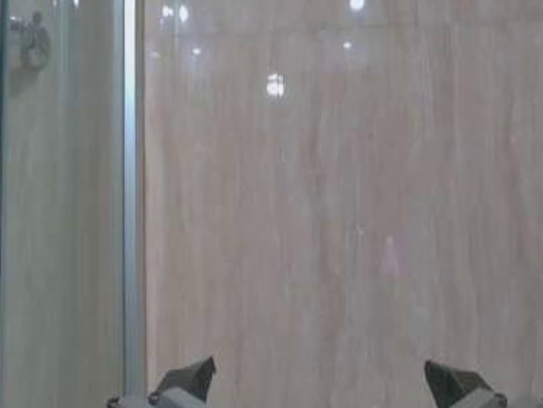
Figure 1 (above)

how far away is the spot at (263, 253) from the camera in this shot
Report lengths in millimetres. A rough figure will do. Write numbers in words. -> eight hundred seventy-nine millimetres
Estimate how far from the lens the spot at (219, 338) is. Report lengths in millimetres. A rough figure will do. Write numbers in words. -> eight hundred fifty-two millimetres
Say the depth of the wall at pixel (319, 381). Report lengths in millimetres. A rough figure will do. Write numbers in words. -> eight hundred twenty-four millimetres
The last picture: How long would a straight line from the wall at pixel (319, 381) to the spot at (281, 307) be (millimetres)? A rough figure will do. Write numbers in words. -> one hundred twenty-seven millimetres
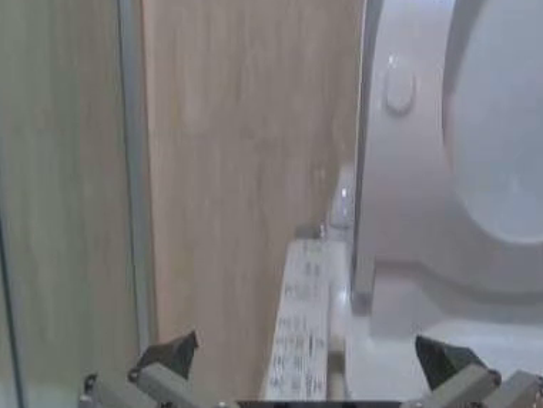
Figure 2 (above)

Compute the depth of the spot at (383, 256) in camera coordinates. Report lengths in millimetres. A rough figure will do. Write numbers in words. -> five hundred four millimetres
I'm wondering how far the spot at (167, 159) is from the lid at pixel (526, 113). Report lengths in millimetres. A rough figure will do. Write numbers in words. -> six hundred five millimetres
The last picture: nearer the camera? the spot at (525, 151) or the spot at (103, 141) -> the spot at (525, 151)
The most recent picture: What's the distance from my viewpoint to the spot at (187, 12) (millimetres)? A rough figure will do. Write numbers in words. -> eight hundred forty-two millimetres
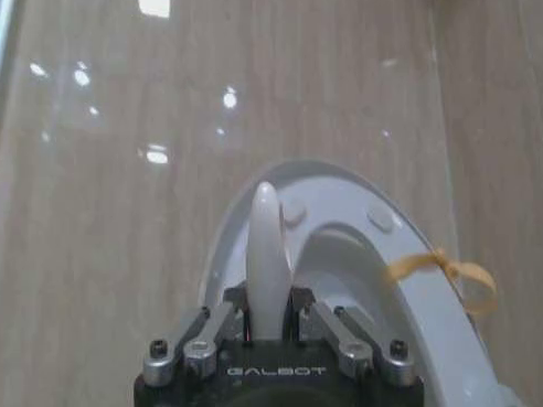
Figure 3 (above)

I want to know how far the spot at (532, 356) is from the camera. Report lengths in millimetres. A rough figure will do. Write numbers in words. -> seven hundred fifty-eight millimetres
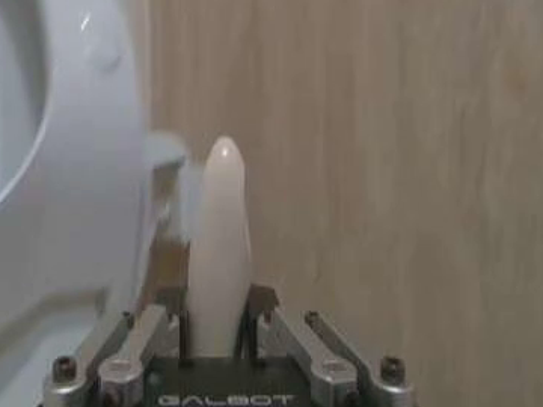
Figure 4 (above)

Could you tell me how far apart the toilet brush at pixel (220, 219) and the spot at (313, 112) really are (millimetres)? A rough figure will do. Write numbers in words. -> five hundred thirty millimetres
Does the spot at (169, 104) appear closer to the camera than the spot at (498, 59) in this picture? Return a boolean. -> false
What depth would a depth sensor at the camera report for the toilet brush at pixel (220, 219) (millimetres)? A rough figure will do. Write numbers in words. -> one hundred seventy-five millimetres
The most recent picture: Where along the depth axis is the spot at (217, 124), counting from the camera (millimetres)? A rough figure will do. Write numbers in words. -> eight hundred sixteen millimetres
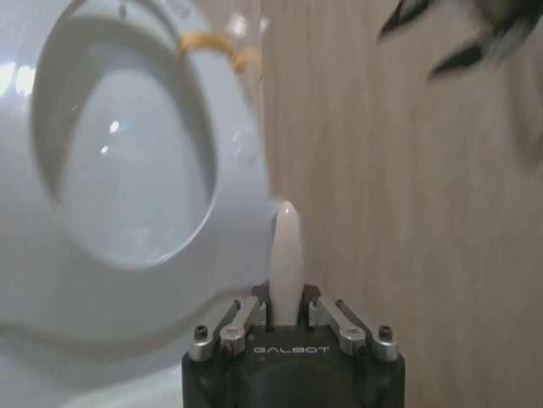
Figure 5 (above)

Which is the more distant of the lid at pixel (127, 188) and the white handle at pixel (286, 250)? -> the lid
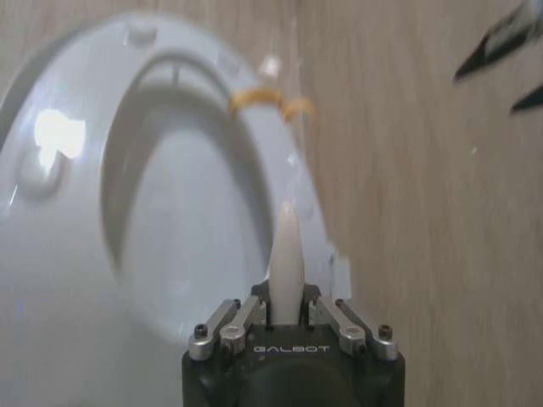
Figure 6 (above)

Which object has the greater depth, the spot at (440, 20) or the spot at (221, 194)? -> the spot at (440, 20)
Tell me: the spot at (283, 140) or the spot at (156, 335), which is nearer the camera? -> the spot at (156, 335)
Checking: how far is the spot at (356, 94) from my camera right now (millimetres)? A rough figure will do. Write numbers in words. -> seven hundred ninety-nine millimetres
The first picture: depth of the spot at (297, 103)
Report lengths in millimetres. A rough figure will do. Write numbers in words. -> nine hundred thirty-one millimetres
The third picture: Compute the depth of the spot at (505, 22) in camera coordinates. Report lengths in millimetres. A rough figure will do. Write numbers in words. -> eight hundred fifty-nine millimetres
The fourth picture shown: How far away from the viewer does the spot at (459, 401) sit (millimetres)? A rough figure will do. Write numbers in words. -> five hundred sixty-one millimetres
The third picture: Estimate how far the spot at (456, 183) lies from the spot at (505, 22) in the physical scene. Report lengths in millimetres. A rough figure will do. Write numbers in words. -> three hundred six millimetres
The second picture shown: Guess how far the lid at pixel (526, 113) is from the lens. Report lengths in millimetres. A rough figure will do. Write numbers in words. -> five hundred sixty-three millimetres
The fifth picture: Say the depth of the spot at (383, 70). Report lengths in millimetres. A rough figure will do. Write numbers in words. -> six hundred thirty-six millimetres
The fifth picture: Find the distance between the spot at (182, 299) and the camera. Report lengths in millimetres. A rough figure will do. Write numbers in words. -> three hundred thirty millimetres
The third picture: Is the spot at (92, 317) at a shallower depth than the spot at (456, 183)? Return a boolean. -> true
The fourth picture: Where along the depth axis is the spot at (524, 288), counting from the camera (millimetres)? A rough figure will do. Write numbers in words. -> five hundred twenty-three millimetres
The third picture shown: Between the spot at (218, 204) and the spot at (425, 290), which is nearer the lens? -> the spot at (425, 290)
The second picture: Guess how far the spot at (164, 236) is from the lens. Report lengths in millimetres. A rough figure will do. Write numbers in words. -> nine hundred two millimetres
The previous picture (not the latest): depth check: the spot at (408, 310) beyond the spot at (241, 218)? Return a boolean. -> true
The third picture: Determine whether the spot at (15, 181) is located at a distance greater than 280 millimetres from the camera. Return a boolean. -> true
